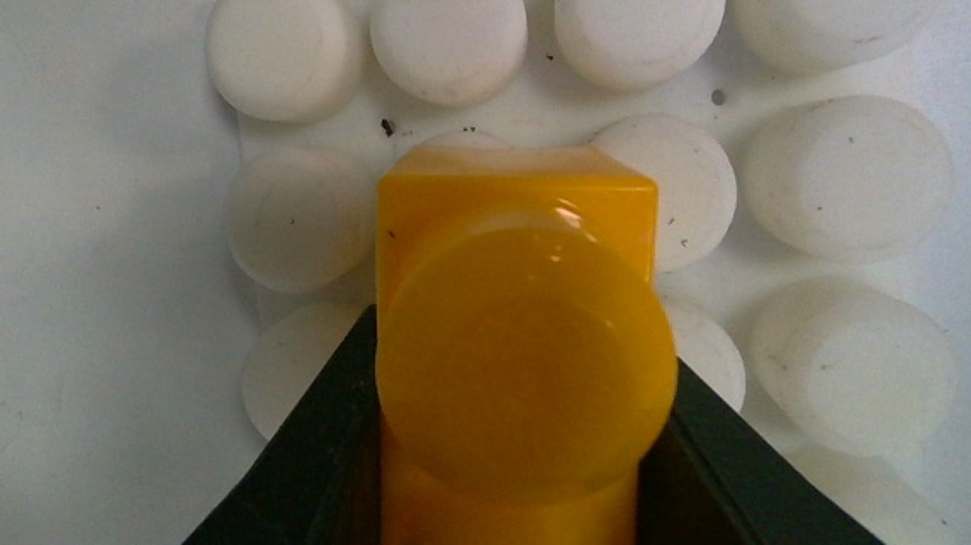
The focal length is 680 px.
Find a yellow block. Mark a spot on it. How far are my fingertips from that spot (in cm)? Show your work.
Where the fingertips would meet: at (496, 333), depth ≈ 10.2 cm
Yellow block: at (527, 360), depth ≈ 6.3 cm
Ahead = object depth - fingertip depth = 6.3 - 10.2 = -3.9 cm
Right of the fingertips ≈ -0.1 cm
Down from the fingertips ≈ -0.4 cm
Distance = √(ahead² + right² + down²) = √((-3.9)² + (-0.1)² + (-0.4)²) = 3.9 cm
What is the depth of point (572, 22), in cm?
11.3
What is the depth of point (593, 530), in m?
0.07
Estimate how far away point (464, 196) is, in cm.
7.5
